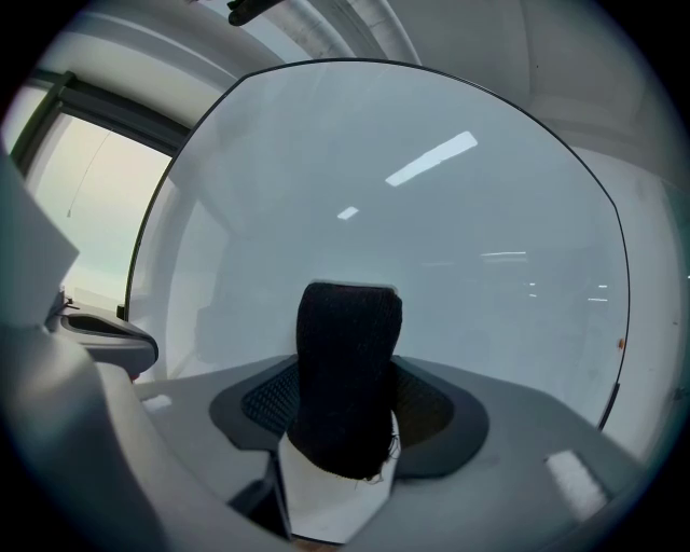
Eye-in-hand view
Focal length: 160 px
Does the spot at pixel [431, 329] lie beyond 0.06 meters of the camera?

Yep.

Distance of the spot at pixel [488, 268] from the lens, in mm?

~123 millimeters.

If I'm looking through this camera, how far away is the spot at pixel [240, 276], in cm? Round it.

~13 centimeters.

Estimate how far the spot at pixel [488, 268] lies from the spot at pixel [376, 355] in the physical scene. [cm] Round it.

~13 centimeters.

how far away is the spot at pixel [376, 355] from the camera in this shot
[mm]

~91 millimeters.

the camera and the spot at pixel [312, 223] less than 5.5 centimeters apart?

Nope.

